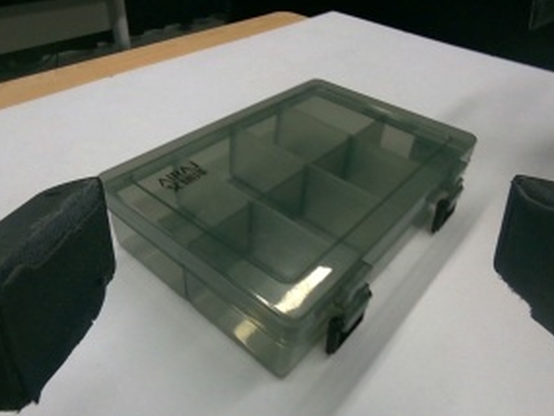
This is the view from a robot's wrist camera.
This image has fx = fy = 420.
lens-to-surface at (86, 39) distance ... 1.765 m
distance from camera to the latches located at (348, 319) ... 0.182 m
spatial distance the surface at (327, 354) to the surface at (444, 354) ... 0.057 m
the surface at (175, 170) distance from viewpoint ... 0.230 m
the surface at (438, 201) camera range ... 0.254 m
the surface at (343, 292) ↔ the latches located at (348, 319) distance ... 0.014 m
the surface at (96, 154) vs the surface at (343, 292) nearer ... the surface at (343, 292)
